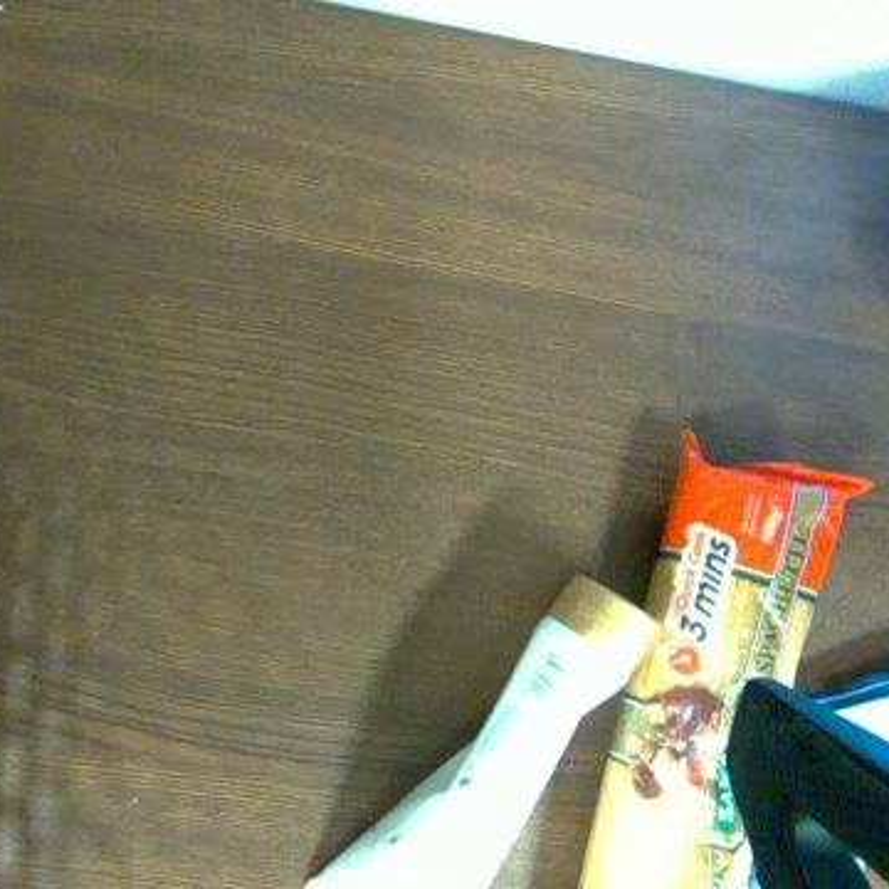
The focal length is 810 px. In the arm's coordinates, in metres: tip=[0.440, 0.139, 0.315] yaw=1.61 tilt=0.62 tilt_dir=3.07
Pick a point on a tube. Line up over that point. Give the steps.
Tube: pixel (440, 840)
Spot straight below the gripper: (290, 608)
Offset right in the image ~ 0.073 m
Offset up in the image ~ -0.106 m
Image right, in the arm's axes = (cos(yaw), sin(yaw)) = (cos(1.61), sin(1.61)) = (-0.039, 0.999)
Image up, in the arm's axes = (-sin(yaw), cos(yaw)) = (-0.999, -0.039)
Move = offset right * image right + offset up * image up = 0.073 * (-0.039, 0.999) + (-0.106) * (-0.999, -0.039) = (0.103, 0.077) m
Goal = tip + move = (0.440, 0.139) + (0.103, 0.077) = (0.543, 0.216) m
Length of the move = sqrt(0.103**2 + 0.077**2) = 0.129 m
Lined up to begin with (within 0.02 m)? 0.129 >= 0.02, so no
